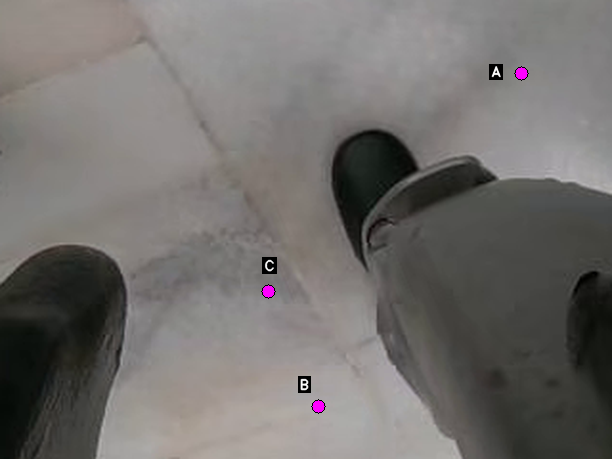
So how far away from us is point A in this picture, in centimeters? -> Around 60.5 cm.
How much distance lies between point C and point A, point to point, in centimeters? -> Around 26.2 cm.
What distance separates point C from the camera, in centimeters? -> About 63.8 cm from the camera.
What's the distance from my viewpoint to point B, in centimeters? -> About 65.8 cm from the camera.
